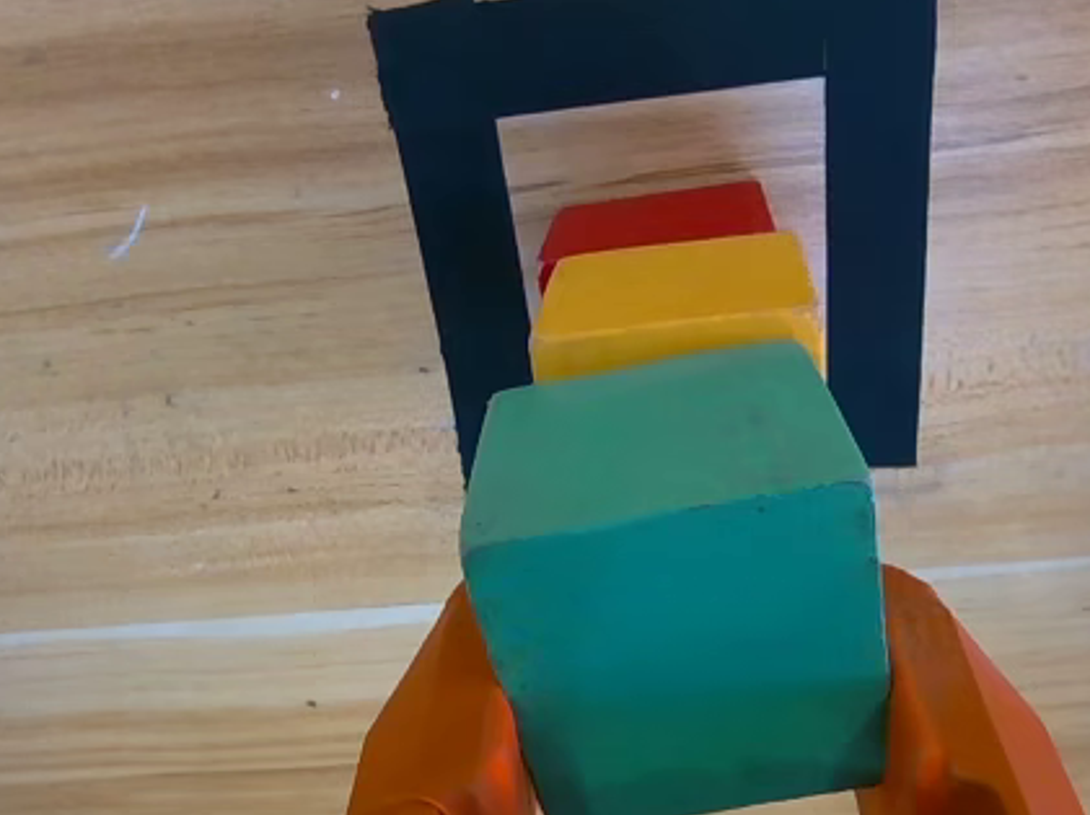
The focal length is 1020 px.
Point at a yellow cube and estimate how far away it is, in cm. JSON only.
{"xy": [640, 304], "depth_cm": 13.9}
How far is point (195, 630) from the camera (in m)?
0.259
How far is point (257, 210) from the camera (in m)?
0.204
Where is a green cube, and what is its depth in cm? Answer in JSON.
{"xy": [669, 554], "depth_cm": 10.4}
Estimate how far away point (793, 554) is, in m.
0.105
